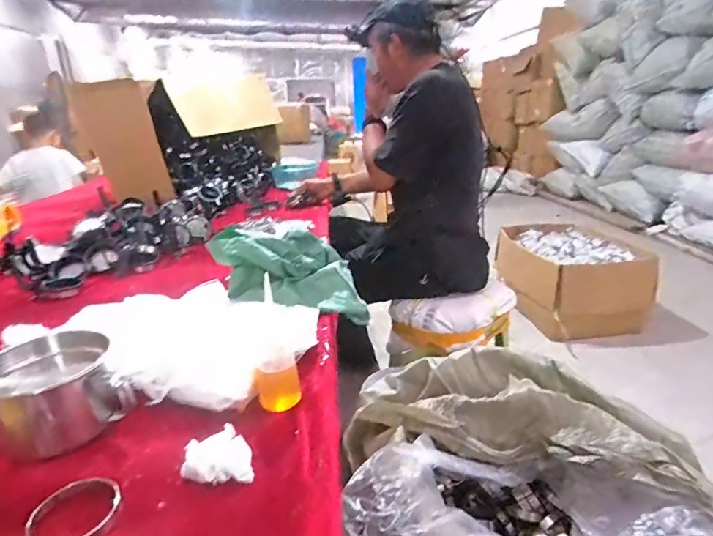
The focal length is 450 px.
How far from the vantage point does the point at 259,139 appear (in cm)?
225.2

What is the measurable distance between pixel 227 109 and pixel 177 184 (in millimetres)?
557

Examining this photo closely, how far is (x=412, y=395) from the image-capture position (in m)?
0.779

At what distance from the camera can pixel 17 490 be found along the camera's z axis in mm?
425

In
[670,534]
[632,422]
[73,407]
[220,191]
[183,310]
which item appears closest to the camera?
[73,407]

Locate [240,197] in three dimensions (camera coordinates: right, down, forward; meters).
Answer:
(-0.437, -0.266, 1.678)

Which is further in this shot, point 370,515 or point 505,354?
point 505,354

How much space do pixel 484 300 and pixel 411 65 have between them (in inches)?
29.67

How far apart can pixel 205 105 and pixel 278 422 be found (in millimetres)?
2003

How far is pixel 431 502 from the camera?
537mm

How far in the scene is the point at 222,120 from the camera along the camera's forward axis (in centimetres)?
215.0

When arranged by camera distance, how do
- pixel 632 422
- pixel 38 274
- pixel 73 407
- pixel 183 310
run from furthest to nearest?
pixel 38 274
pixel 183 310
pixel 632 422
pixel 73 407

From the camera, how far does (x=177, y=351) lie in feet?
1.955

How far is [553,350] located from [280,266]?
1.866 m

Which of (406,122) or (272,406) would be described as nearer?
(272,406)

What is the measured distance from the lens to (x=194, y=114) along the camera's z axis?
82.90 inches

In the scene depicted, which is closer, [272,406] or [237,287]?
[272,406]

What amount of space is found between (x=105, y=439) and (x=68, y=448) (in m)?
0.035

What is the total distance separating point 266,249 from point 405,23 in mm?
943

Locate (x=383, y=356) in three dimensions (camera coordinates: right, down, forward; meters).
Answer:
(0.121, 0.398, 2.007)

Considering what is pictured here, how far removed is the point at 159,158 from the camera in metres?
1.612

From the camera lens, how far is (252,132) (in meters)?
2.239

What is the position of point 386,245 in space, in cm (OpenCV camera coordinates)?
(9.8, -7.4, 147.3)
